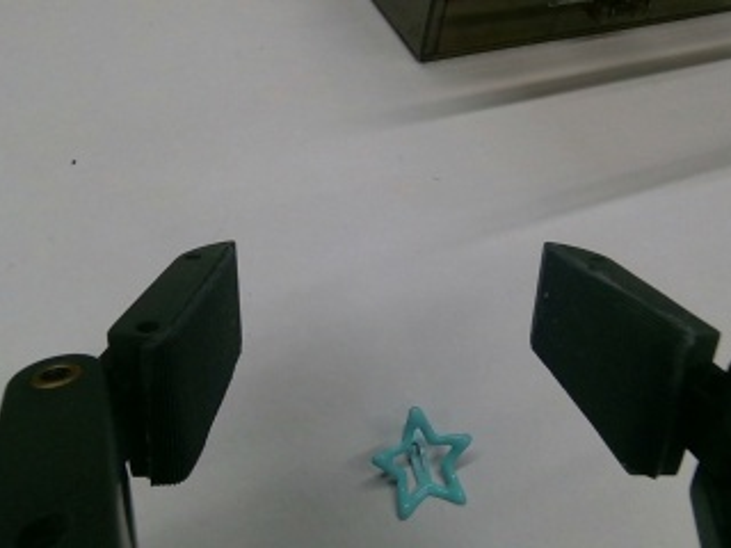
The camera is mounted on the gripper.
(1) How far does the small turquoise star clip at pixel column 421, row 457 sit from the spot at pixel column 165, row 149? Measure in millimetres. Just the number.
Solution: 163
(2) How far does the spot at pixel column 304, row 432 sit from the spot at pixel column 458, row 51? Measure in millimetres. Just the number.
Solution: 213
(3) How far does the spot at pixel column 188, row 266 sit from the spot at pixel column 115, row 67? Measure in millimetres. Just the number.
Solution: 200
